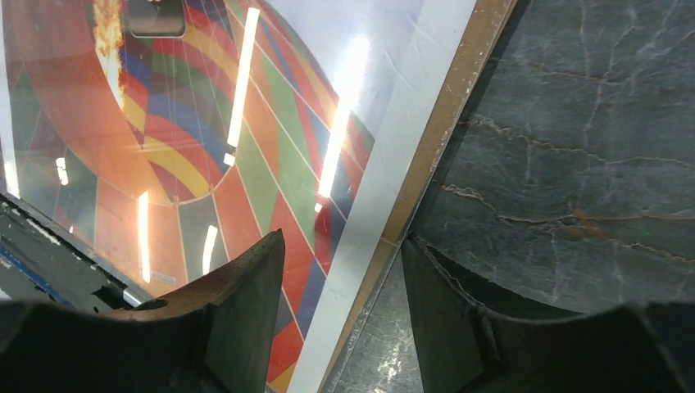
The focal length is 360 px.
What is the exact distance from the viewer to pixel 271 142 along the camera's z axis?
16.4cm

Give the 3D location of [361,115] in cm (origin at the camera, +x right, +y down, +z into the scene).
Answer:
(0.6, -3.3, 14.2)

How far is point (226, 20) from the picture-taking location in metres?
0.158

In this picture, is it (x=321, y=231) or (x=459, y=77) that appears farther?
(x=321, y=231)

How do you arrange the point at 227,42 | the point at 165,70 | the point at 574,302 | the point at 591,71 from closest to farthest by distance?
the point at 591,71, the point at 574,302, the point at 227,42, the point at 165,70

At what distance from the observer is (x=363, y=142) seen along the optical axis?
0.144 meters

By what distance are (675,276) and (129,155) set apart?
26.2cm

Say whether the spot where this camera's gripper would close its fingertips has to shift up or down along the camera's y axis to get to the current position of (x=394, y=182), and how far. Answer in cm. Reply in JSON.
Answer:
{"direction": "up", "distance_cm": 2.3}

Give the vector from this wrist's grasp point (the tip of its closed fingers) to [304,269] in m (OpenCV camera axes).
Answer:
(-0.019, 0.019, 0.026)

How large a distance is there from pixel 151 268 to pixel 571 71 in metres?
0.249

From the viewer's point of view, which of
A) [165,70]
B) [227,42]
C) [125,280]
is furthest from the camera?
[125,280]

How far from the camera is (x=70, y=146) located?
0.774 ft

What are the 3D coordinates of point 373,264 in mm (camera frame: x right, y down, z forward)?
(12, 30, 158)

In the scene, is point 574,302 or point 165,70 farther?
point 165,70

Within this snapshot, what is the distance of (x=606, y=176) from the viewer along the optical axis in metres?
0.116

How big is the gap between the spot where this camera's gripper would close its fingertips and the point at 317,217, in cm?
2.0

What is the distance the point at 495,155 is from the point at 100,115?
0.224m

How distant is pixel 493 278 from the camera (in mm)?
142

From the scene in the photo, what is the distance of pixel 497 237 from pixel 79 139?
0.843 feet

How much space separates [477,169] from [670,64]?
6.1 centimetres

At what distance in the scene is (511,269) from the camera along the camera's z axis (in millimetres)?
137

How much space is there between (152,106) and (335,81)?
113 millimetres

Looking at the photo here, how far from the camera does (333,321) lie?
0.578 feet

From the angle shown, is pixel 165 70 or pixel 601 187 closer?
pixel 601 187

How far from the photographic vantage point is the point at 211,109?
0.175 m

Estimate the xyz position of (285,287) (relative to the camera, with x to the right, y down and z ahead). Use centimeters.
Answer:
(-3.1, 4.7, 18.4)

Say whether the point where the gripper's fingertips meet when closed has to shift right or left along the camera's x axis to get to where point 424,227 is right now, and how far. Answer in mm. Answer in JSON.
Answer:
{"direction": "right", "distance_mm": 35}
